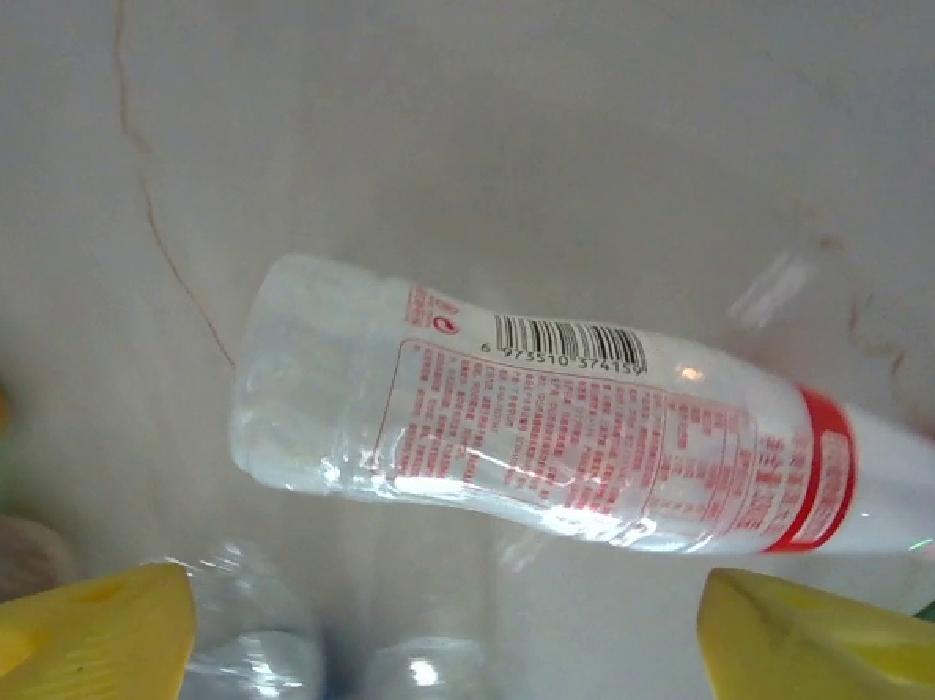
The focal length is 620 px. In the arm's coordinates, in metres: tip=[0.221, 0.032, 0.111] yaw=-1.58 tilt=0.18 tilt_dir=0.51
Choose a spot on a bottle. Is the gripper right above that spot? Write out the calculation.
Bottle: pixel (384, 389)
Spot straight below the gripper: (463, 483)
Error right in the picture ≈ -0.016 m
Error up in the picture ≈ 0.021 m
Picture right, in the arm's axes = (cos(yaw), sin(yaw)) = (cos(-1.58), sin(-1.58)) = (-0.009, -1.000)
Picture up, in the arm's axes = (-sin(yaw), cos(yaw)) = (1.000, -0.009)
Move = error right * picture right + error up * picture up = -0.016 * (-0.009, -1.000) + 0.021 * (1.000, -0.009) = (0.021, 0.016) m
Goal = tip + move = (0.221, 0.032) + (0.021, 0.016) = (0.242, 0.048) m
Length of the move = sqrt(0.021^2 + 0.016^2) = 0.026 m
Lined up (within 0.02 m)? 0.026 >= 0.02, so no
